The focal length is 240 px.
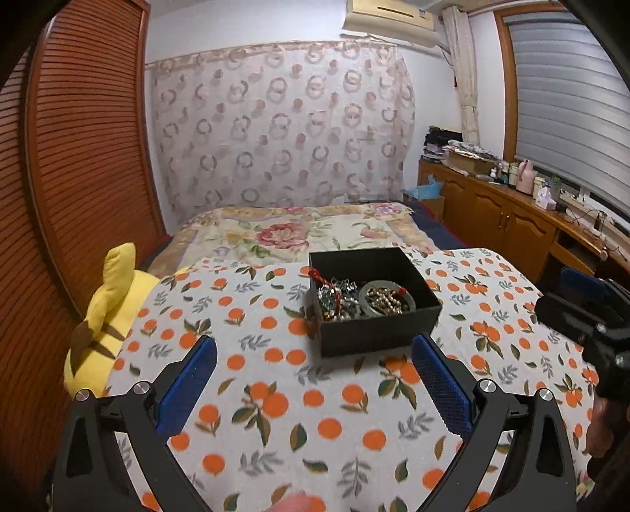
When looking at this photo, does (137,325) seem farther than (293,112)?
No

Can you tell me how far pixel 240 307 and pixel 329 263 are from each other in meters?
0.13

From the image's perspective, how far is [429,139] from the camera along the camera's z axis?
186.4 centimetres

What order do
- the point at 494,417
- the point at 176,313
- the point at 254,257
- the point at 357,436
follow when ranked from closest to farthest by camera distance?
the point at 494,417 < the point at 357,436 < the point at 176,313 < the point at 254,257

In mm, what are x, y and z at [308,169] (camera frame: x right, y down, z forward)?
(-53, -852, 1975)

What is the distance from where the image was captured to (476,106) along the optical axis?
1.42 metres

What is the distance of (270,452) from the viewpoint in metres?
0.16

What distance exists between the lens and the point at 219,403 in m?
0.20

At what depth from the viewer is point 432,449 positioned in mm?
148

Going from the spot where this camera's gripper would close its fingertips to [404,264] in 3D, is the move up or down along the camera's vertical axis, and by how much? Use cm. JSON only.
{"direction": "up", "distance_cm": 4.0}

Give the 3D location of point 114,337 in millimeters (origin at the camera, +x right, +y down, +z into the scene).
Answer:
(-422, 146, 366)

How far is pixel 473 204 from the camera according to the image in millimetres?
1428

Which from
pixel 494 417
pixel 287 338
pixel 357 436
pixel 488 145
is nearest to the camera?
pixel 494 417

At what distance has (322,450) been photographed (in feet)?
0.53

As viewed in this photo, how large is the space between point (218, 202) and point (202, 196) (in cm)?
16.3

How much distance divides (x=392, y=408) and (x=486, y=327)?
18.0 centimetres

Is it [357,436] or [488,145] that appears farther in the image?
[488,145]

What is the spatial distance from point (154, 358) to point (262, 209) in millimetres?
1256

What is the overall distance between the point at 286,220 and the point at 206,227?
429 millimetres

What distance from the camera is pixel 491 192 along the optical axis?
1.23m

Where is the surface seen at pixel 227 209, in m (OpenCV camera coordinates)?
(-0.512, -0.345, 1.338)

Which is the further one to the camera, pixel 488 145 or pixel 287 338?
pixel 488 145

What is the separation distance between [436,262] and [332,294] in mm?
216

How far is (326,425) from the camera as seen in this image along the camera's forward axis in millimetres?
180

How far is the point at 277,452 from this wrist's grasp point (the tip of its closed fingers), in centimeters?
12.5

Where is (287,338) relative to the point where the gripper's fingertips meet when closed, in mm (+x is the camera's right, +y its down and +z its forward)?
(-31, 46, 138)

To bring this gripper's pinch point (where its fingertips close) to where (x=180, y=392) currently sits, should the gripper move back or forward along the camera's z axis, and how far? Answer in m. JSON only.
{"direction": "back", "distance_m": 0.061}
